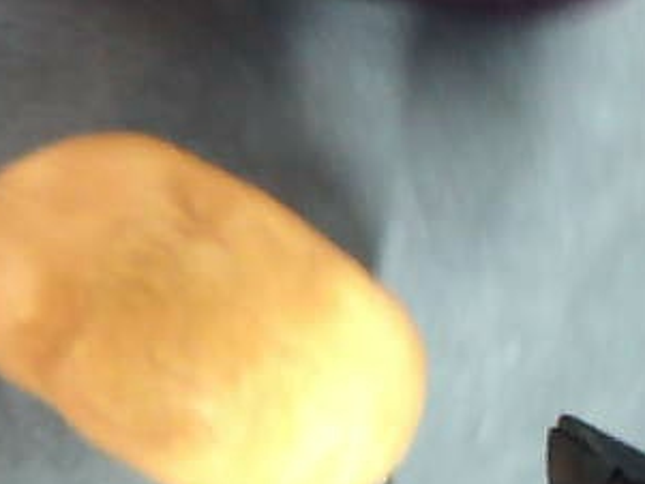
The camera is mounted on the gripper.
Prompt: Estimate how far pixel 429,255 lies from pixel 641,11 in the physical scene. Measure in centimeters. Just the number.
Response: 9

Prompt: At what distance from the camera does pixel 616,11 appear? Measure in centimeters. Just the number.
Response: 26

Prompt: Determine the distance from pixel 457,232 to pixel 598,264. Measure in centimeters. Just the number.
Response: 4

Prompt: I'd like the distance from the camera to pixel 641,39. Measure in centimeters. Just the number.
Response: 26

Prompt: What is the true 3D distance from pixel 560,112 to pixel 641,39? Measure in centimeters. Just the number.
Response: 3

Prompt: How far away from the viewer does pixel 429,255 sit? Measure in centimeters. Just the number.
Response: 24

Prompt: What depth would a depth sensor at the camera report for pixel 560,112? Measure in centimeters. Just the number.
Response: 25

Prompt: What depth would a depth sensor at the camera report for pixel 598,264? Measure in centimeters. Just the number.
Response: 26

